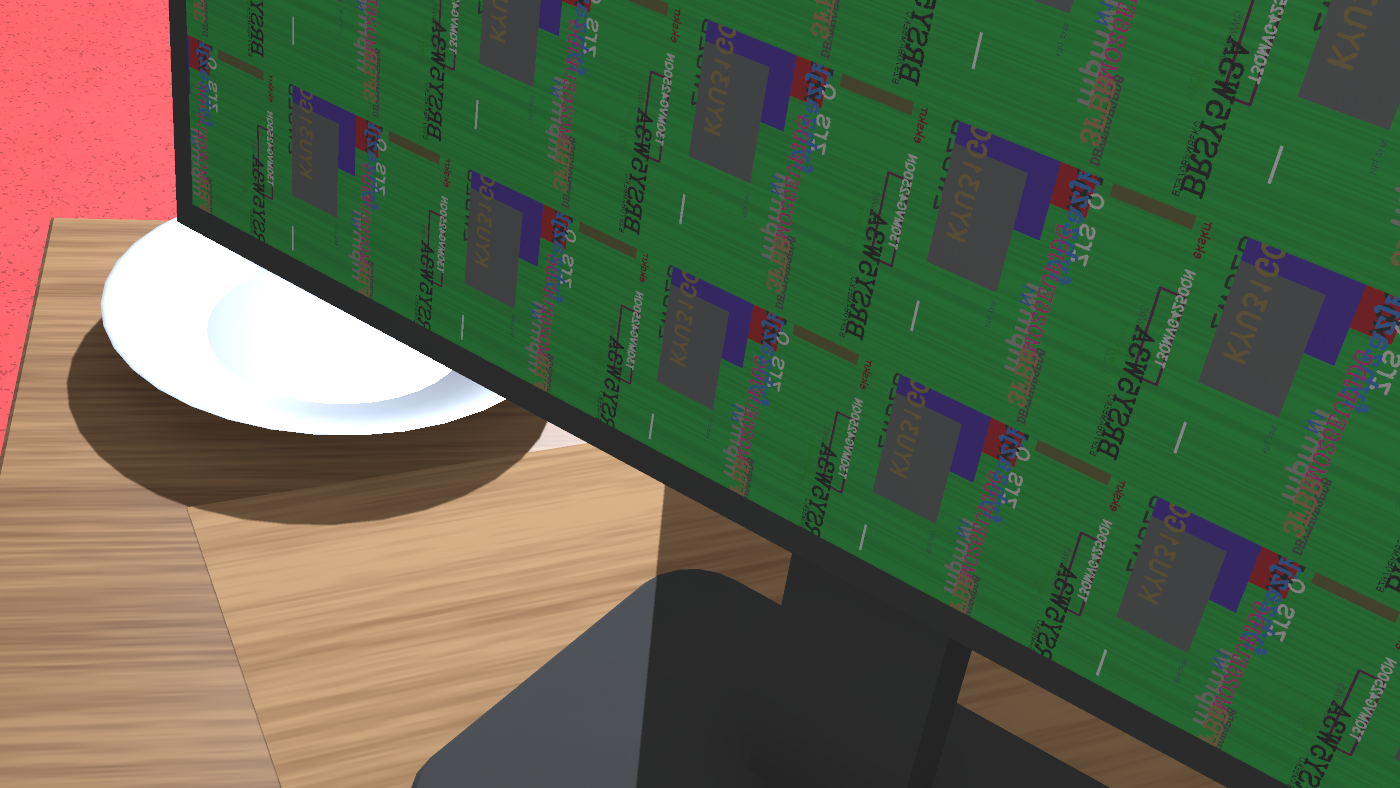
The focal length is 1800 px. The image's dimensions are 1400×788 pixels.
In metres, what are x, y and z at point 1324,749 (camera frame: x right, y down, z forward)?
(0.158, 0.090, 0.456)

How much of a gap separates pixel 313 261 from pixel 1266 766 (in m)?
0.341

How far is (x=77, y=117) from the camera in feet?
7.188

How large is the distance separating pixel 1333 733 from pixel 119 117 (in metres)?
2.001

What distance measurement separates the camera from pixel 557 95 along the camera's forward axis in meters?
0.514

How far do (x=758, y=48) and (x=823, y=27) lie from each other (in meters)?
0.021

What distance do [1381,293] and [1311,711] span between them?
0.116 m

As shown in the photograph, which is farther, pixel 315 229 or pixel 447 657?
pixel 447 657

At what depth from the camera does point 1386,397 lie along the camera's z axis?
40.8 cm

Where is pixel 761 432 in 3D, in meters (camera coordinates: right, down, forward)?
(0.018, 0.011, 0.522)

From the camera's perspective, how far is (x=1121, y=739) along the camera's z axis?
0.652 m

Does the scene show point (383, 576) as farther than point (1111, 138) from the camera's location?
Yes

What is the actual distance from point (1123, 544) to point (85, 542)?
15.44 inches

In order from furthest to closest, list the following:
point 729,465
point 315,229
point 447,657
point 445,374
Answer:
point 445,374 > point 447,657 > point 315,229 > point 729,465

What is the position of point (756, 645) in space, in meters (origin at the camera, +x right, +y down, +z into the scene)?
(0.020, 0.091, 0.653)

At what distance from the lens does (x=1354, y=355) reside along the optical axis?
0.408 m

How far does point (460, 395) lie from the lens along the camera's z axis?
75.1 cm

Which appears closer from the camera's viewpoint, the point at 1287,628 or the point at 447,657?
the point at 1287,628

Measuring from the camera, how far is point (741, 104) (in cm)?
47.8

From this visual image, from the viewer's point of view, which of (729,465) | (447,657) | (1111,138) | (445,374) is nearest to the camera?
(1111,138)

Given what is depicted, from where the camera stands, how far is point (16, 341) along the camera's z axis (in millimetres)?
1799

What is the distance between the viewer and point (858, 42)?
449mm

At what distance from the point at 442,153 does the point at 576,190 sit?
5.2 centimetres
